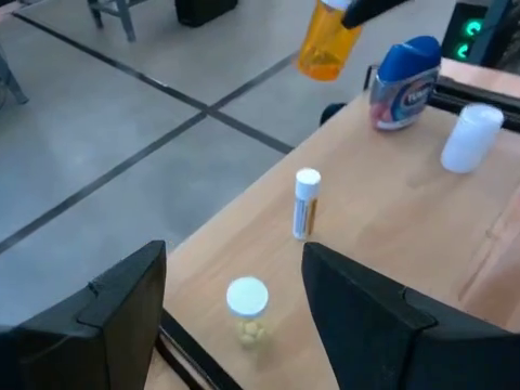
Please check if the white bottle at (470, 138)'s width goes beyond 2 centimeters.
yes
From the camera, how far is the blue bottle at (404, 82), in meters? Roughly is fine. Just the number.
0.36
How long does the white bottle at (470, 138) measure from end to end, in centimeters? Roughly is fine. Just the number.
7
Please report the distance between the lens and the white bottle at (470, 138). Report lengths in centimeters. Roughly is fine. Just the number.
32
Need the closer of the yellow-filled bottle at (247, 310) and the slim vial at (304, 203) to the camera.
yellow-filled bottle
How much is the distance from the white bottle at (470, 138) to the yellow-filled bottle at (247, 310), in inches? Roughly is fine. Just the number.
10
